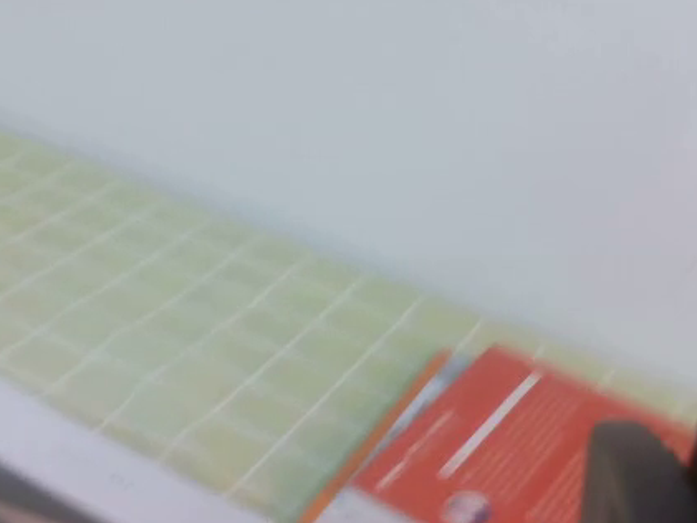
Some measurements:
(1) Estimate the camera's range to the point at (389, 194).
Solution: About 73.7 centimetres
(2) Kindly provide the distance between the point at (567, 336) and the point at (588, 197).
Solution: About 11.0 centimetres
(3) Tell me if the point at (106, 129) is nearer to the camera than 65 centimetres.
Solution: No
